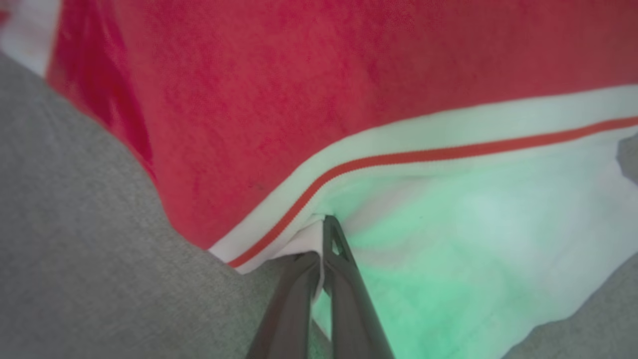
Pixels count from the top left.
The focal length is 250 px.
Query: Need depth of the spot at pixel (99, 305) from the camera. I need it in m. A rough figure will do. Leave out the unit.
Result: 0.08
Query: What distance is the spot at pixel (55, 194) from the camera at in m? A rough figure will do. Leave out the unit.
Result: 0.08
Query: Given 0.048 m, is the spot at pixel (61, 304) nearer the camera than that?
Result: No
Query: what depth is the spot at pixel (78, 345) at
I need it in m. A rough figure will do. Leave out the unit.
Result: 0.08
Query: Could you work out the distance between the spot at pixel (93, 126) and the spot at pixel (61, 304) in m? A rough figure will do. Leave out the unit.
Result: 0.06
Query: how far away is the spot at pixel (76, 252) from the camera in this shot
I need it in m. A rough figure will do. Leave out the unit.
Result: 0.08
